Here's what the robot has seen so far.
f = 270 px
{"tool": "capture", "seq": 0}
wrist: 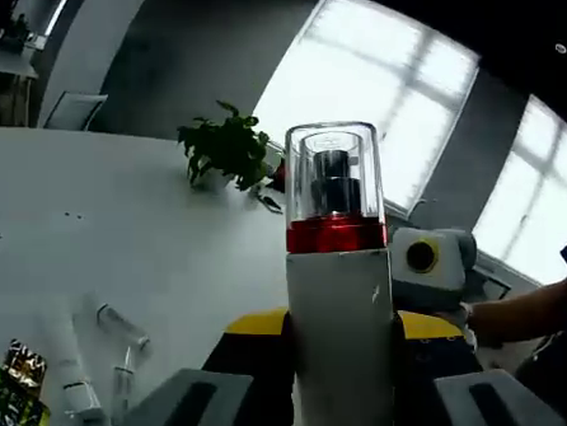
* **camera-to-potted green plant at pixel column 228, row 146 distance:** 95 centimetres
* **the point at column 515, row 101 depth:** 176 centimetres
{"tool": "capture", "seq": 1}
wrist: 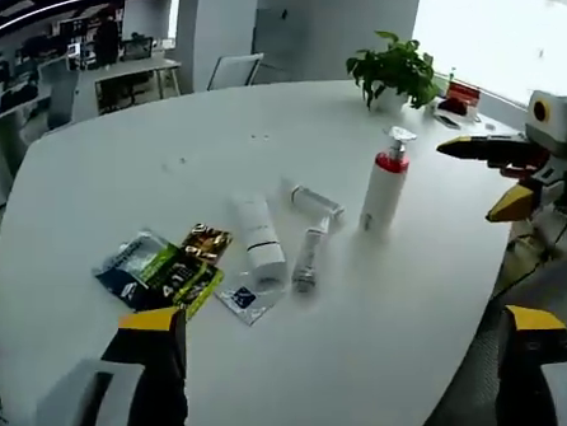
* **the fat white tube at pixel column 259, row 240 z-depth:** 34 centimetres
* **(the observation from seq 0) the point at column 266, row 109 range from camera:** 253 centimetres
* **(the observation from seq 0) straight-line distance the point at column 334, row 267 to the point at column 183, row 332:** 40 centimetres
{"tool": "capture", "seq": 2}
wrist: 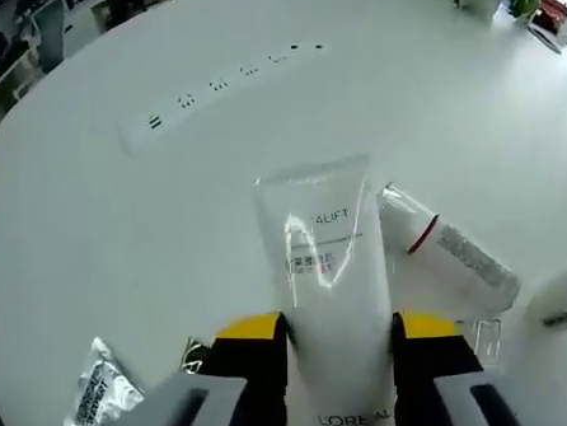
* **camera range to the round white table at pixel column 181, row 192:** 22 centimetres
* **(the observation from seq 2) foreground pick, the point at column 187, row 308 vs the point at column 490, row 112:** The point at column 187, row 308
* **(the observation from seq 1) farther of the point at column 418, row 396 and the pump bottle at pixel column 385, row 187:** The pump bottle at pixel column 385, row 187
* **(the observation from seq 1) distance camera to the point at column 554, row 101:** 15 centimetres
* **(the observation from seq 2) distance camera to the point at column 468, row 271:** 14 centimetres
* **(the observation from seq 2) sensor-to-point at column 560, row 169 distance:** 19 centimetres
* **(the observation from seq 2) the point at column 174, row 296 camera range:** 18 centimetres
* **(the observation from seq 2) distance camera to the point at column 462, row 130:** 23 centimetres
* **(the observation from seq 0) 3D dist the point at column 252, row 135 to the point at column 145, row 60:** 274 centimetres
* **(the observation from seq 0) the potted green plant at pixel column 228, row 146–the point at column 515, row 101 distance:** 275 centimetres
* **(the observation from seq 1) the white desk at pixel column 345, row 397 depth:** 21 centimetres
